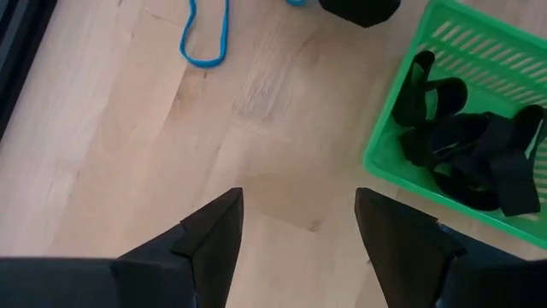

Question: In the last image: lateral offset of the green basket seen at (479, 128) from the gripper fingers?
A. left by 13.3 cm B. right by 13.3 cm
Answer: B

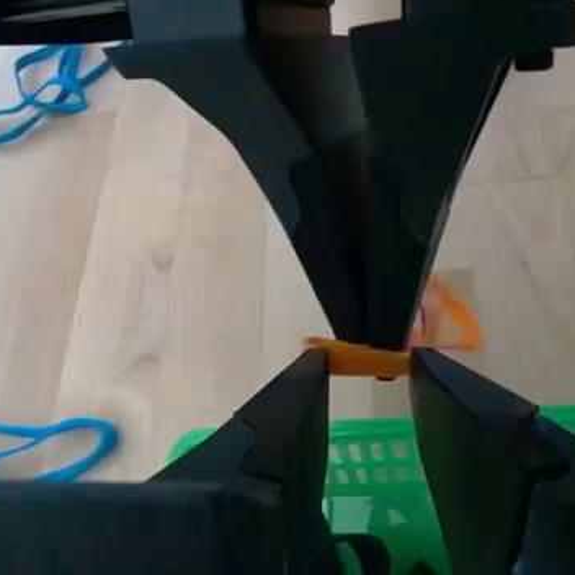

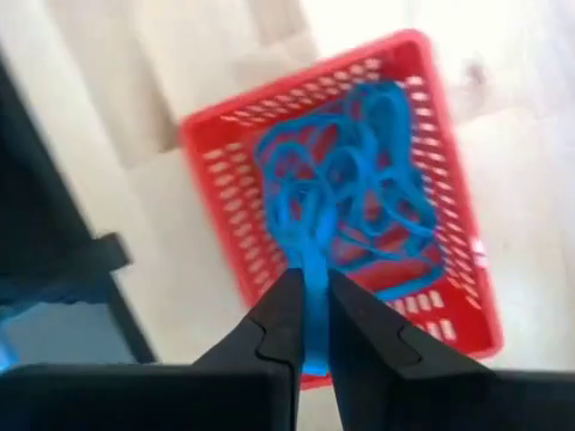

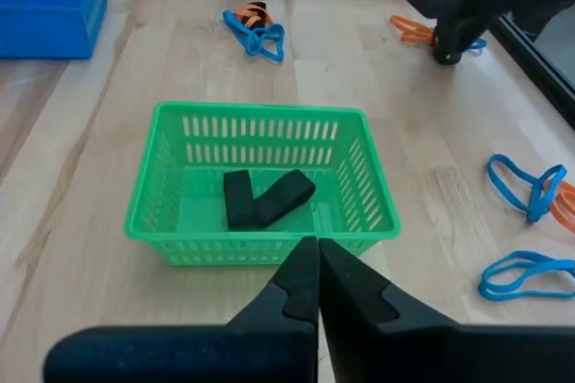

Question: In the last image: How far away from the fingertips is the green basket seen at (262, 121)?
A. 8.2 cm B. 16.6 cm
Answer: B

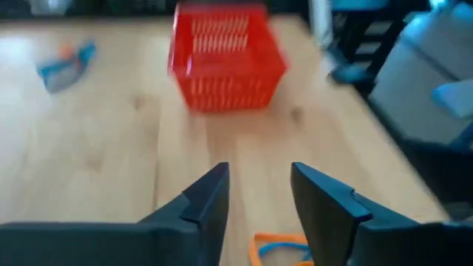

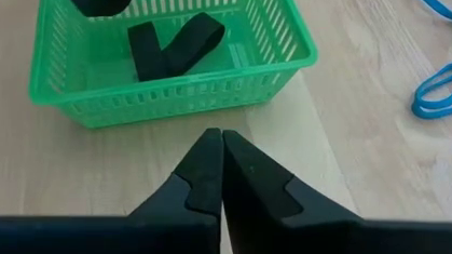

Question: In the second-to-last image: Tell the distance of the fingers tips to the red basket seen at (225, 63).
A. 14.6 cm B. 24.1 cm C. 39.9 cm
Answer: B

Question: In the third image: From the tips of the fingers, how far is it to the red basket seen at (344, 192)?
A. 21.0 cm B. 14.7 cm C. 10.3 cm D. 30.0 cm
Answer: C

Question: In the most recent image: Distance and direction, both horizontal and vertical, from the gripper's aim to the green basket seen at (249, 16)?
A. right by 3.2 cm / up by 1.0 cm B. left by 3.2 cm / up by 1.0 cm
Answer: A

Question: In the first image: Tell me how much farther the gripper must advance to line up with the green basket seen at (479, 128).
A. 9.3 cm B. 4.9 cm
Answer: A

